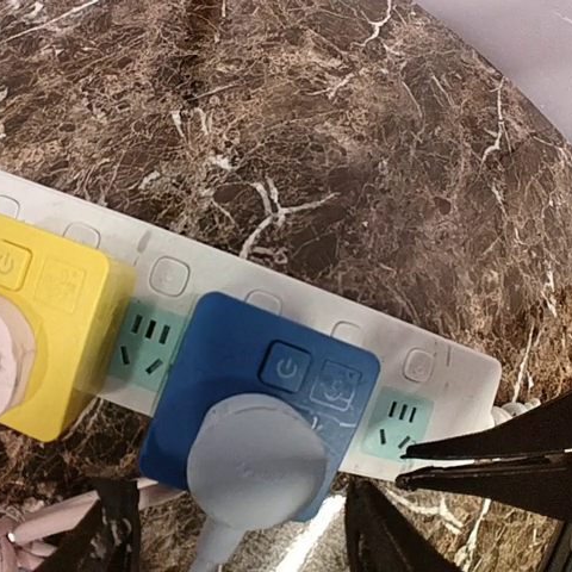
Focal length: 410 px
What lateral correction lines the TCP up with the white power strip at column 435, row 392 in mm?
Answer:
Approximately 93 mm to the right.
